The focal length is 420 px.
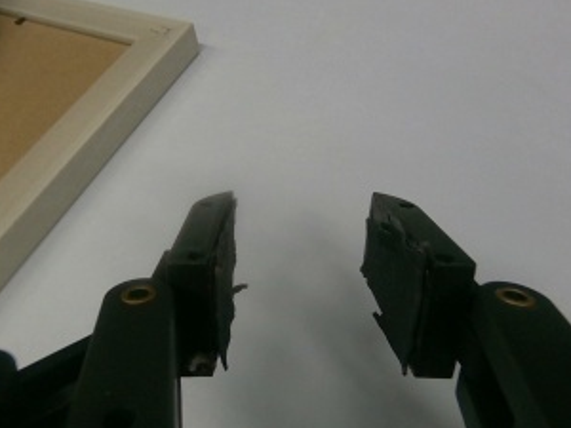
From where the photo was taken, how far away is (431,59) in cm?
22.5

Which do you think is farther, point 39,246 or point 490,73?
point 490,73

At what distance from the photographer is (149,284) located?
0.071 metres

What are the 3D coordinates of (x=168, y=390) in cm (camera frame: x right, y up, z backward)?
(-1.5, -2.2, -5.1)

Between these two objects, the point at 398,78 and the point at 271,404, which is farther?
the point at 398,78

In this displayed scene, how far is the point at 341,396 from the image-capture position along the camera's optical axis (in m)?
0.137

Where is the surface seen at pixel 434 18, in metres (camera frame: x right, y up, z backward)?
(0.087, 0.115, -0.245)

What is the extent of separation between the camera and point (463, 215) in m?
0.172

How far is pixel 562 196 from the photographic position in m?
0.175

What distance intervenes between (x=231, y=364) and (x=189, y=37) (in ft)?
0.574

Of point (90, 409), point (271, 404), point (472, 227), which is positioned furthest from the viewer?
point (472, 227)

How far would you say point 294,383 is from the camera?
0.458 feet

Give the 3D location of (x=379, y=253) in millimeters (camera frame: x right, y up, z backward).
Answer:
(21, -9, -96)

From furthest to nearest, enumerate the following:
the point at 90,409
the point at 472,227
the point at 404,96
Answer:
the point at 404,96, the point at 472,227, the point at 90,409

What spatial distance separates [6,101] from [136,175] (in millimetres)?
87

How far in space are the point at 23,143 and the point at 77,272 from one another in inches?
2.93

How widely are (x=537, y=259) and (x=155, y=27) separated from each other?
0.215m

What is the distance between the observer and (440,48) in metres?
0.230

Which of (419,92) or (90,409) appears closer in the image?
(90,409)

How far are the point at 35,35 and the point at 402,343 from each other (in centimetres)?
26.6

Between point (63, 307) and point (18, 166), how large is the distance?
0.068 metres

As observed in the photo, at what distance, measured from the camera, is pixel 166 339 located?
60mm

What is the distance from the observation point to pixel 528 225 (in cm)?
16.9
